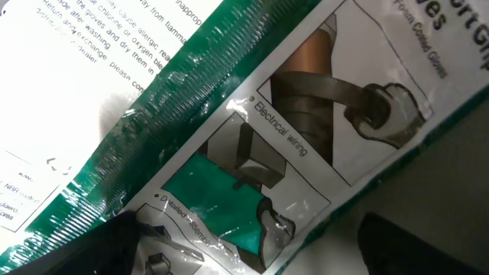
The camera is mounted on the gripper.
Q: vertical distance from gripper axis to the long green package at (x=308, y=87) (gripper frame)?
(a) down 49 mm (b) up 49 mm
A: b
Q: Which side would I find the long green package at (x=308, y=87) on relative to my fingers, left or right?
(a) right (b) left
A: a
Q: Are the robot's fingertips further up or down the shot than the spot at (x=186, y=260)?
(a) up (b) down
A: a
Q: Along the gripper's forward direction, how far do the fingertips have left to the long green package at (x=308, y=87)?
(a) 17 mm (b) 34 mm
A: a
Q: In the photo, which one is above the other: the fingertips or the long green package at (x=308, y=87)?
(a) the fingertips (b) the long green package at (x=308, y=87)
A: b
